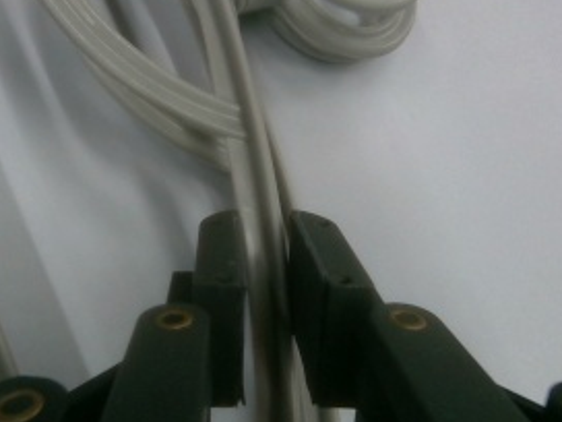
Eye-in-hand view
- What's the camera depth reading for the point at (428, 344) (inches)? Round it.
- approx. 3 inches
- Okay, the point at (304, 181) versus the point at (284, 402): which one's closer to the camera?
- the point at (284, 402)
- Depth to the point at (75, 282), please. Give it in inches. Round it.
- approx. 5 inches
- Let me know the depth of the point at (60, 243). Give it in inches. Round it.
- approx. 5 inches
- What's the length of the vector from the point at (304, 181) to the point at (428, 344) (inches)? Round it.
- approx. 4 inches
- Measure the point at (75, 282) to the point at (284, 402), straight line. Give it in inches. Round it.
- approx. 3 inches
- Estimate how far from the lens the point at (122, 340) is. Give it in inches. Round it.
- approx. 5 inches
